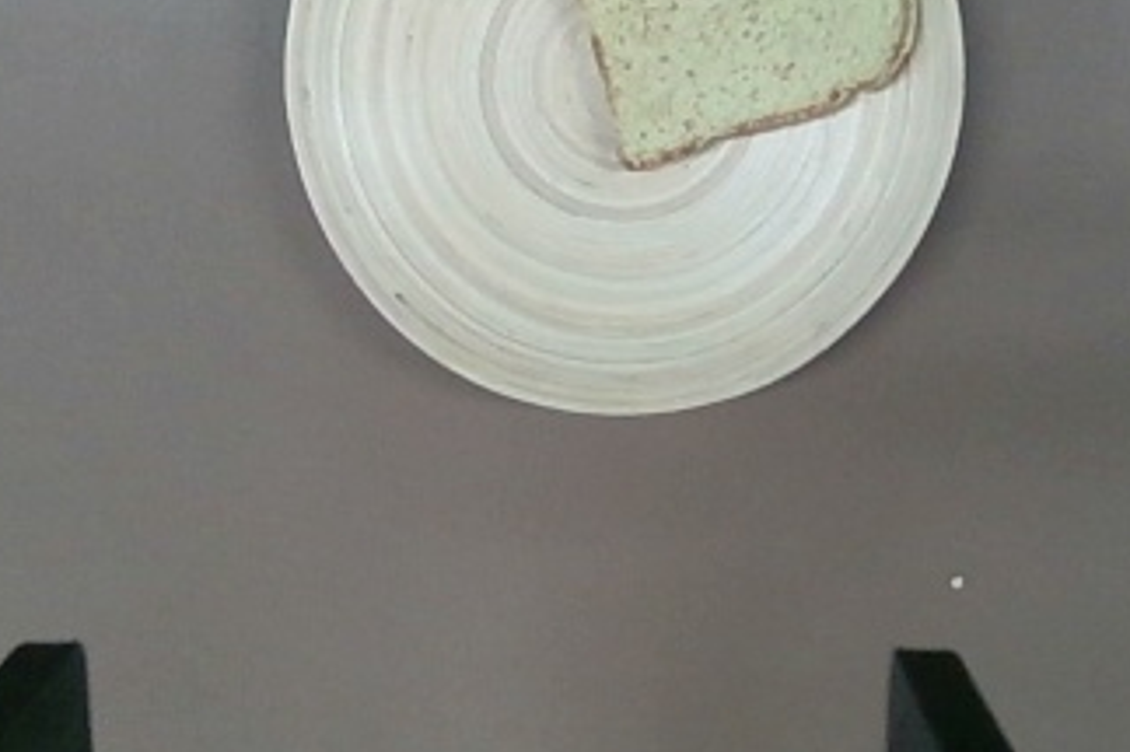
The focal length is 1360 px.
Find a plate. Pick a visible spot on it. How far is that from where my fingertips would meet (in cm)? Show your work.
Where the fingertips would meet: pixel (489, 730), depth ≈ 16.4 cm
Plate: pixel (575, 281), depth ≈ 63.7 cm
Forward = object depth − fingertip depth = 63.7 − 16.4 = 47.3 cm
Right of the fingertips ≈ 1.1 cm
Down from the fingertips ≈ -3.2 cm
Distance = √(forward² + right² + down²) = √(47.3² + 1.1² + (-3.2)²) = 47.4 cm
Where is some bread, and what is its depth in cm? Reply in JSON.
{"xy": [746, 1], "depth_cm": 59.4}
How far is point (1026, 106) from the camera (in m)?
0.634
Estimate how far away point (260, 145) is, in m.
0.658
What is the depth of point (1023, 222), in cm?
64.2
